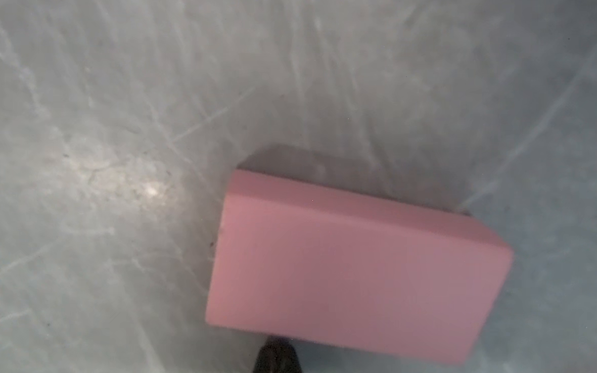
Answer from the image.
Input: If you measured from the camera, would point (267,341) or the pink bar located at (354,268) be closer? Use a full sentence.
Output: Between point (267,341) and the pink bar located at (354,268), the one closer to the camera is the pink bar located at (354,268).
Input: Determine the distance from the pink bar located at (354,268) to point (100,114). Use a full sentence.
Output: Point (100,114) lies at a distance from the pink bar located at (354,268) of about 62 mm.
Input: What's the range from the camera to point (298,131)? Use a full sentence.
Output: The depth of point (298,131) is 76 mm.
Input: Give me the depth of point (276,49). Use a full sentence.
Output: The camera is separated from point (276,49) by 69 mm.
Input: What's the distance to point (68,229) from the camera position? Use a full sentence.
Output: Point (68,229) appears at a camera distance of 80 mm.
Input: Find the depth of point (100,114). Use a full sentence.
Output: The depth of point (100,114) is 71 mm.
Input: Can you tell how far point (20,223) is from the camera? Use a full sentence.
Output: In camera coordinates, point (20,223) has a depth of 78 mm.
